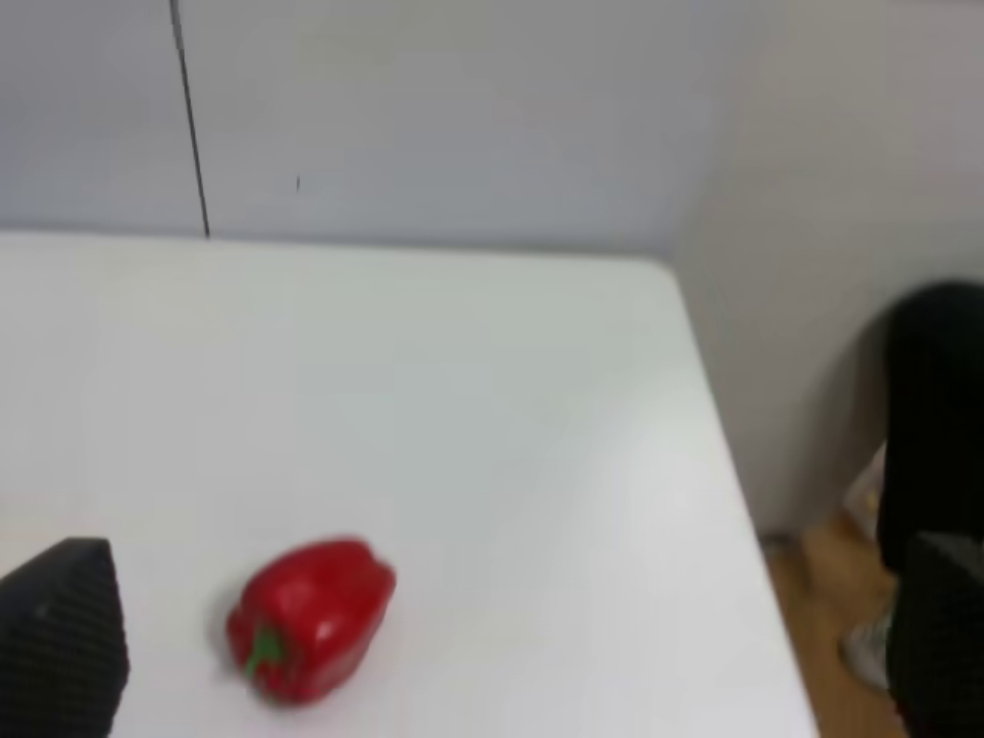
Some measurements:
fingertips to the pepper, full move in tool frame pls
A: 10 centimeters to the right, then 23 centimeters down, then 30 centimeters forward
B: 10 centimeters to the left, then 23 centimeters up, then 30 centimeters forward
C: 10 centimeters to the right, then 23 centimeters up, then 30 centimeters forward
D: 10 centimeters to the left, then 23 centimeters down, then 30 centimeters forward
D: 10 centimeters to the left, then 23 centimeters down, then 30 centimeters forward
